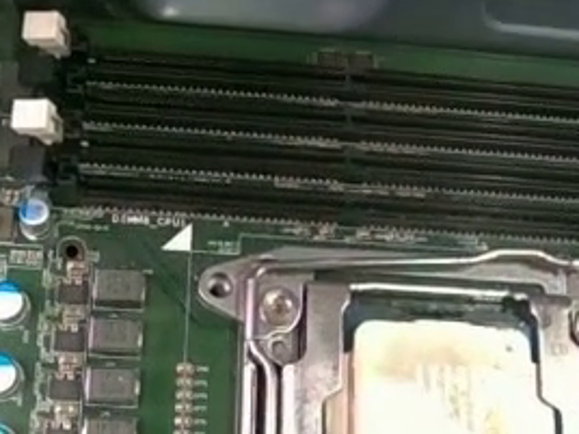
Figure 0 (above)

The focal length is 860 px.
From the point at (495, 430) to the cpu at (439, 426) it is 12 mm.
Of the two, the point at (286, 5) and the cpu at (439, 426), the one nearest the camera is the cpu at (439, 426).
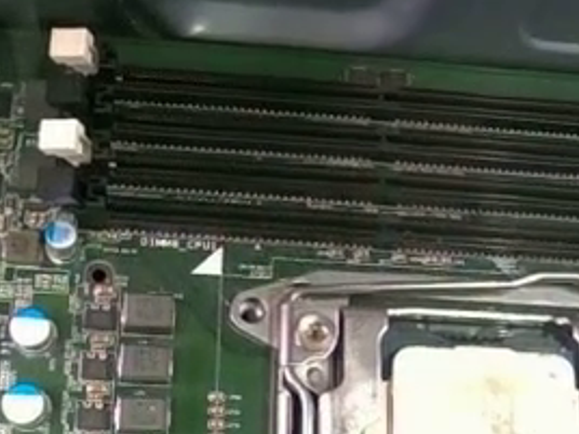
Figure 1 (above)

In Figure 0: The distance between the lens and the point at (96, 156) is 187 mm.
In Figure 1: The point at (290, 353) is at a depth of 176 mm.
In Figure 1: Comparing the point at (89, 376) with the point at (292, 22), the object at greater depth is the point at (292, 22).
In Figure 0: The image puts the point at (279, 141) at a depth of 197 mm.
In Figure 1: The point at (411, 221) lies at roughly 191 mm from the camera.
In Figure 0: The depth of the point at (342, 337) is 182 mm.
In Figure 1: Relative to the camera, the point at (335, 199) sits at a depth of 191 mm.
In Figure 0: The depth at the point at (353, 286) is 188 mm.
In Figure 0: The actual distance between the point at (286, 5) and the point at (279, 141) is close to 34 mm.
